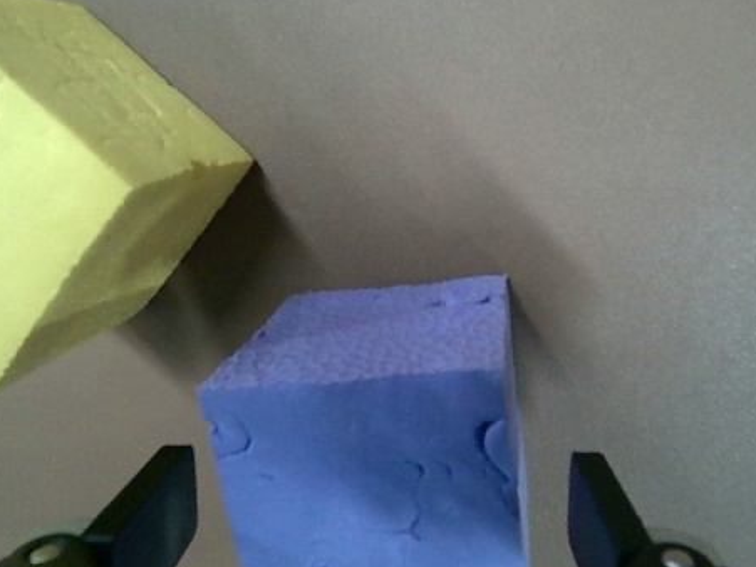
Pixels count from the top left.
Q1. Which way would you flick the purple block seen at (364, 425), left or right from the camera's view, to widen its gap to the yellow block seen at (52, 178)?
A1. Right

Q2. What sign is the yellow block seen at (52, 178)'s horizontal offset from centre if rightward counts as positive, negative or positive?
A2. Negative

Q3. If the image were displayed upside down on a monitor, which of the yellow block seen at (52, 178) or the purple block seen at (364, 425) would a viewer see further up the screen?
A3. The purple block

